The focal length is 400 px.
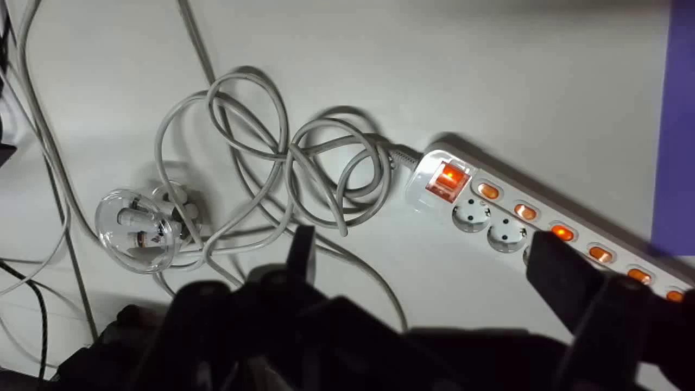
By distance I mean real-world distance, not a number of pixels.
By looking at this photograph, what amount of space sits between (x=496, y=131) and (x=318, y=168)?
20.9 cm

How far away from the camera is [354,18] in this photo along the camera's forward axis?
16.66 inches

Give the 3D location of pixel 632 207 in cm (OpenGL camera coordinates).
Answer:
(29.7, -1.0, -41.9)

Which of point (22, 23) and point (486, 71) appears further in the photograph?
point (22, 23)

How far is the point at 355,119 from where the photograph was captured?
46.0 cm

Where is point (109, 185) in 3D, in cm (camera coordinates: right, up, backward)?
(-35.0, 1.7, -58.2)

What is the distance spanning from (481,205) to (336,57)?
0.742 feet

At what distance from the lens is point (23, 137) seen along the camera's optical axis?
58.7 centimetres

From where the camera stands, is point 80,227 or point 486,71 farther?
point 80,227

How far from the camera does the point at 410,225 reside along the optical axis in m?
0.489

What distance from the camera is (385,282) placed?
52.5cm

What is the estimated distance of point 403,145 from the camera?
1.497ft

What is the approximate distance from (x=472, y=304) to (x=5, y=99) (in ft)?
2.307

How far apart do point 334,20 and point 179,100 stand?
22.5 cm

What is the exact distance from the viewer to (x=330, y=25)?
0.431 m

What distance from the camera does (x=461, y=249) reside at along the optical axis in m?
0.483

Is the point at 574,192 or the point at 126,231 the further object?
the point at 126,231

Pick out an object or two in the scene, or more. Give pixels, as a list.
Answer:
- clear cup [139,231]
